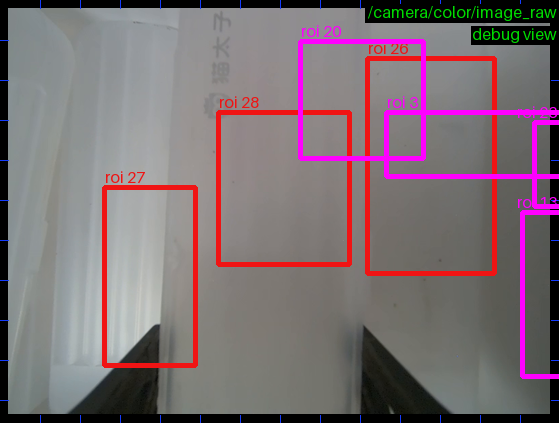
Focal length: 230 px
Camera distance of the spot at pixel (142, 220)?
4.7 inches or so.
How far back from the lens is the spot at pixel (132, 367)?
It's roughly 2.6 inches from the lens.
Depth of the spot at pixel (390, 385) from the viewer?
It's about 3.0 inches away.
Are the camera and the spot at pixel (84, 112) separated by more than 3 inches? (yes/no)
Yes
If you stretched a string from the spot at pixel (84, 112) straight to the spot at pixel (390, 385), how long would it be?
Estimated: 6.9 inches.
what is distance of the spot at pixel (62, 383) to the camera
It's 4.5 inches away.
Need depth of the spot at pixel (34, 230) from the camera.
Somewhere near 4.2 inches.
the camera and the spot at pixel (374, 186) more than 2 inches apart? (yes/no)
Yes
